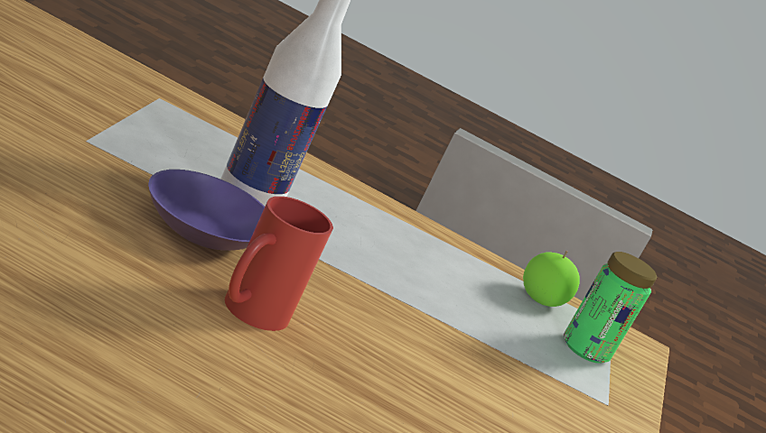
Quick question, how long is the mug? Maybe 0.4 feet.
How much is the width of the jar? About 0.2 feet, judging by the image.
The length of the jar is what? around 0.4 feet
